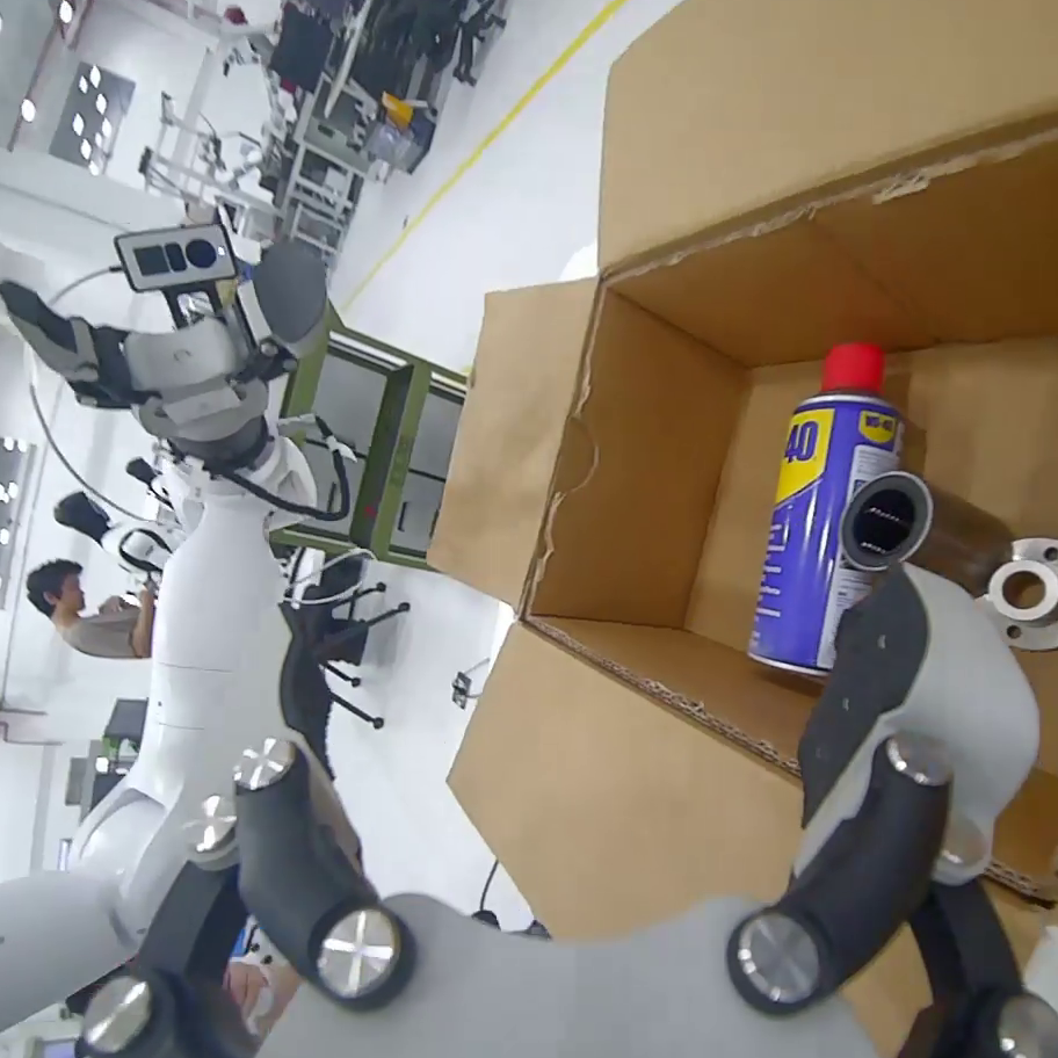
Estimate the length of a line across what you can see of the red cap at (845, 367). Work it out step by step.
True size ≈ 3.6 cm
Endpoints: (823, 367), (885, 368)
Size in the image = √((885 - 823)² + (368 - 367)²) = 62 px
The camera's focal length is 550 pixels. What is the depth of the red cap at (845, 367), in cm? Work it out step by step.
Depth = focal length · true size / size in the image = 550 · 3.6 / 62 = 31.9 cm
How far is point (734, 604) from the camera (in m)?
0.42
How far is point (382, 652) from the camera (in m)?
2.63
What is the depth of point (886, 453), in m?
0.31
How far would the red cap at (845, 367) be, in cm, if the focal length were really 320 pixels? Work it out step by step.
Depth = focal length · true size / size in the image = 320 · 3.6 / 62 = 18.6 cm
